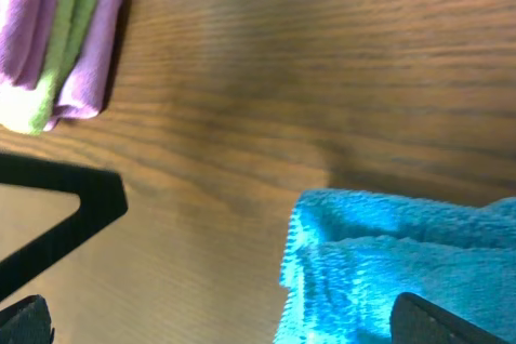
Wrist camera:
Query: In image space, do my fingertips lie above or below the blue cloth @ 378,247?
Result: below
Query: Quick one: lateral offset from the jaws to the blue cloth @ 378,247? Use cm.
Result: 5.6 centimetres right
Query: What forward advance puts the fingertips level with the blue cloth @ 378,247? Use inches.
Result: 1.2 inches
